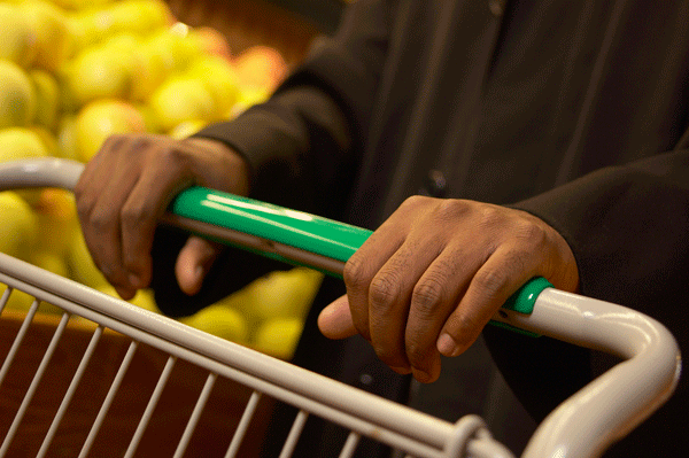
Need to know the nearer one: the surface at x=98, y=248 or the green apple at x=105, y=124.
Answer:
The surface at x=98, y=248.
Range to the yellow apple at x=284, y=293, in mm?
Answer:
Around 893 millimeters.
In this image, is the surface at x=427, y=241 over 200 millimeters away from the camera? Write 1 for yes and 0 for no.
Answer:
1
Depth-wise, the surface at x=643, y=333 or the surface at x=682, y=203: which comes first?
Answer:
The surface at x=643, y=333.
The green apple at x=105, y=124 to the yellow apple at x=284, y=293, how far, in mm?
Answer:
Around 252 millimeters.
